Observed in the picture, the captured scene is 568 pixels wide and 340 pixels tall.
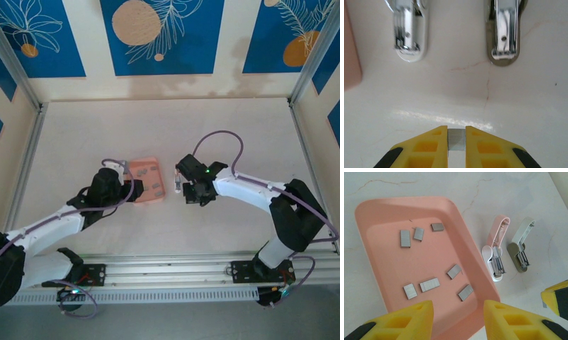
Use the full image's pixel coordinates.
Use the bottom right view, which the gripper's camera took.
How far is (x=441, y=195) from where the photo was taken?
26.1cm

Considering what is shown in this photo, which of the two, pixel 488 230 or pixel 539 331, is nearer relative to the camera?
pixel 539 331

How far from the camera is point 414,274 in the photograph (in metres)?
0.18

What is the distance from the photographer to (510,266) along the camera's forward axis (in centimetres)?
28.2

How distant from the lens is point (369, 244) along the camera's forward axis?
172 millimetres

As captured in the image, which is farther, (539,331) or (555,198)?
(555,198)

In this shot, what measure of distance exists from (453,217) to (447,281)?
0.10 metres

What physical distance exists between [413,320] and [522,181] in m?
0.54

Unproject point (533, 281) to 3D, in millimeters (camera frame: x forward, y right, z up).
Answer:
(299, 169, -58)

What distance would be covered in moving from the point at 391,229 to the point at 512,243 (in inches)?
8.89

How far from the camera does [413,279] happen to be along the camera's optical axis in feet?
0.60

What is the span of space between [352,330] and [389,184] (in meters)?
0.20

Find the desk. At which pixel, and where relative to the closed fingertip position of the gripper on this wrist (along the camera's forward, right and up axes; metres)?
(449, 186), offset (0.186, -0.016, 0.177)

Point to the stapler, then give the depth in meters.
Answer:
(495, 256), 0.243 meters

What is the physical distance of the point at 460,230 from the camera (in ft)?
0.69

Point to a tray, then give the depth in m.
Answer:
(386,267), 0.172 m

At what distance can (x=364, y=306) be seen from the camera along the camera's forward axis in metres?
0.15

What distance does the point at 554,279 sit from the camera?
1.120 ft

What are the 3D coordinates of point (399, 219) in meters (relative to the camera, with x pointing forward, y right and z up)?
(0.197, -0.082, 0.052)
